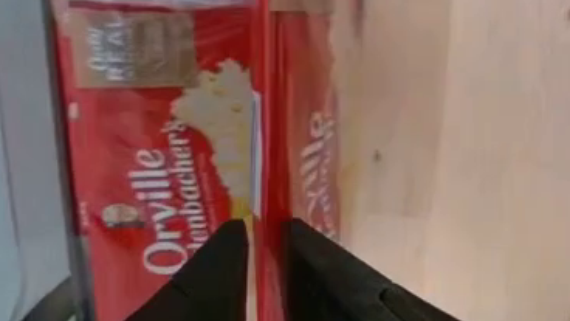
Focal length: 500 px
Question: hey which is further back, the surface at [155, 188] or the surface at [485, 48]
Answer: the surface at [485, 48]

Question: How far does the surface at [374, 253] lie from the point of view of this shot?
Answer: 0.306 meters

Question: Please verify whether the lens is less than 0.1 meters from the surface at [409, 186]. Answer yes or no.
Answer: no

